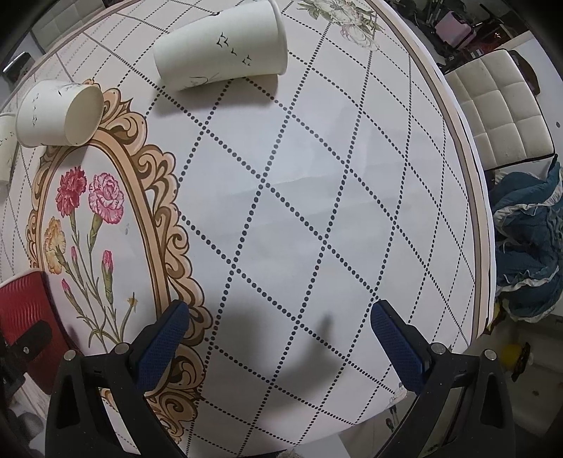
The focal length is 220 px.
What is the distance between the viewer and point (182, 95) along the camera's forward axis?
5.48 inches

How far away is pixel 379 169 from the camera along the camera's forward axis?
16.6 centimetres

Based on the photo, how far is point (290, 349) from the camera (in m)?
0.157

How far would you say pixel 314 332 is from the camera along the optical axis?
160 millimetres

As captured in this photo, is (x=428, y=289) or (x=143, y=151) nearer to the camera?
(x=143, y=151)

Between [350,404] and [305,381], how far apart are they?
0.071 m

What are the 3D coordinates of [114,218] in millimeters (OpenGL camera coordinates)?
(-130, 16, -134)

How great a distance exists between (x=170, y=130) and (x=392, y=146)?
0.193 metres

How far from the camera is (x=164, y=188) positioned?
140 mm

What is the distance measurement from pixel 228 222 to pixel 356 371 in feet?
0.580

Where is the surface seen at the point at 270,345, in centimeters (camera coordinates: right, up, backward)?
(-0.8, -8.3, -15.5)

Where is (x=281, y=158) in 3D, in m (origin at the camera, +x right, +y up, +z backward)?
(0.001, 0.060, -0.153)

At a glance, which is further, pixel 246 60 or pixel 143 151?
pixel 143 151

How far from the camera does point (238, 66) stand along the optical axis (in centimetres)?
11.4

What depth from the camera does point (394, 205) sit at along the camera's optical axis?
6.66 inches

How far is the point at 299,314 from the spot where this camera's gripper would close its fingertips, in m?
0.038

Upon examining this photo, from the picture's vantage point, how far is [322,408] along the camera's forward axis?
0.164 metres

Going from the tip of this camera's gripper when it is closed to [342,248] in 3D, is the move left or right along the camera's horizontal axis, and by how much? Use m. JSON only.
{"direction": "right", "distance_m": 0.047}

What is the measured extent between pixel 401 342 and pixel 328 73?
219mm

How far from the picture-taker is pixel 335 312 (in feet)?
0.532

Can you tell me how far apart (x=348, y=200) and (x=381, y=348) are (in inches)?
5.58

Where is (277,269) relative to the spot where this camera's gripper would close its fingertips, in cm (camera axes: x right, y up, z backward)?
(-0.3, 1.5, -2.5)

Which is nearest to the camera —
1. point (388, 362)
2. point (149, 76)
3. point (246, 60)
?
point (246, 60)

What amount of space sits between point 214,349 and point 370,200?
173 mm

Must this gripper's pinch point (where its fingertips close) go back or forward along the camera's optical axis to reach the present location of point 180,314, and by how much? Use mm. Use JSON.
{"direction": "back", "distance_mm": 29}

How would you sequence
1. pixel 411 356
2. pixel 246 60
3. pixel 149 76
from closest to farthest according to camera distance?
1. pixel 411 356
2. pixel 246 60
3. pixel 149 76
